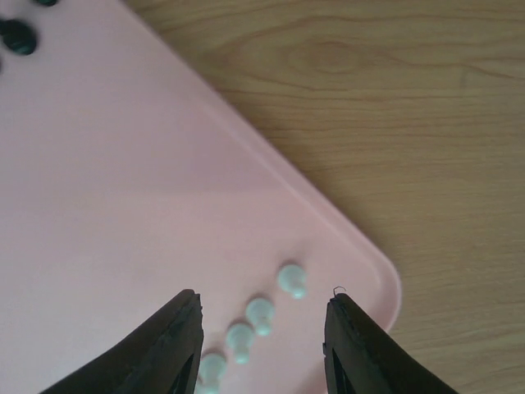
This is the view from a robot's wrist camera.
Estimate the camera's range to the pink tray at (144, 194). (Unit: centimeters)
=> Estimated at 17 cm.
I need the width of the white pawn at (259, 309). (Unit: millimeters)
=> Probably around 15 mm.
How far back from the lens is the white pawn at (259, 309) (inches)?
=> Estimated at 7 in.
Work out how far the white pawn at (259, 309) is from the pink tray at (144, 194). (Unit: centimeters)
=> Somewhere around 9 cm.
